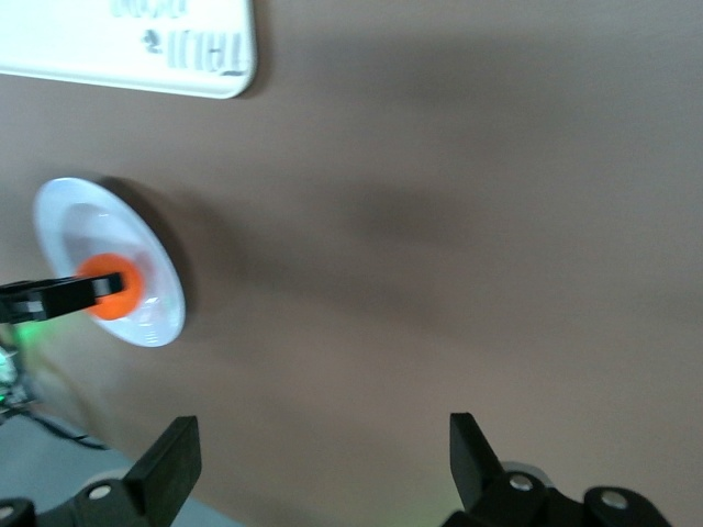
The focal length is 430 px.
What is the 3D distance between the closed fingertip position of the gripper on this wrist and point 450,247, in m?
0.20

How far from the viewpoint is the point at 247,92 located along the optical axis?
34.2cm

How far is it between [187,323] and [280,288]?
0.583 feet

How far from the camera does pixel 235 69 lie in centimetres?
33.2

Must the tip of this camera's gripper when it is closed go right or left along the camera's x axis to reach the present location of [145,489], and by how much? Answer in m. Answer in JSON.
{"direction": "left", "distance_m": 0.045}

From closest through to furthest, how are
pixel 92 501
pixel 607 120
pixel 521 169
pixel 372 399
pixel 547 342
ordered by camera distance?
pixel 92 501
pixel 607 120
pixel 521 169
pixel 547 342
pixel 372 399

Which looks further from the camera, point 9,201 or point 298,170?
point 9,201

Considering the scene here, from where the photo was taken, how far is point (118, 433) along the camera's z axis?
2.670ft

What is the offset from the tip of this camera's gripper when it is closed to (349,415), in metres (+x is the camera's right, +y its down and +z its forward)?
(0.006, 0.111, 0.317)

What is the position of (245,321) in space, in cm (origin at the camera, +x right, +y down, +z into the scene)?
(-12.3, 6.3, 48.1)

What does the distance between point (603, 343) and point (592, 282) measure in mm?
52

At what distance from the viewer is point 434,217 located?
1.061 ft

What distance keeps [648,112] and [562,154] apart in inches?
1.88

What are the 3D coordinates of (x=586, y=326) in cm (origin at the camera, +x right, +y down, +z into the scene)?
(17.2, 4.6, 31.3)

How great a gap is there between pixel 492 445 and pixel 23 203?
653 mm

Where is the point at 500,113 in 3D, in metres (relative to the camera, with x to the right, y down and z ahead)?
(0.093, -0.097, 0.270)

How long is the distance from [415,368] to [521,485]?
1.001 ft

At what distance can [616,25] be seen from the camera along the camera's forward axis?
22.6cm

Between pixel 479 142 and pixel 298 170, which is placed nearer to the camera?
pixel 479 142

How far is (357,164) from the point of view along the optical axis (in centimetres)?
33.0

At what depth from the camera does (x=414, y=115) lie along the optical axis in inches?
11.57

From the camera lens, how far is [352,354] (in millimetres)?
431

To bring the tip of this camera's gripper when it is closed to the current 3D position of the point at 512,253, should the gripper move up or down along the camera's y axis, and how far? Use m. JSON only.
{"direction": "up", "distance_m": 0.069}

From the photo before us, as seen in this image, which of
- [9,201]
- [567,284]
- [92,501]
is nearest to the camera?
[92,501]

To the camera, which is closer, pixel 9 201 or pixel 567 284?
pixel 567 284

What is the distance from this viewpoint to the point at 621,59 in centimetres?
23.2

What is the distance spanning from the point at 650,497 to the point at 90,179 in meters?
0.64
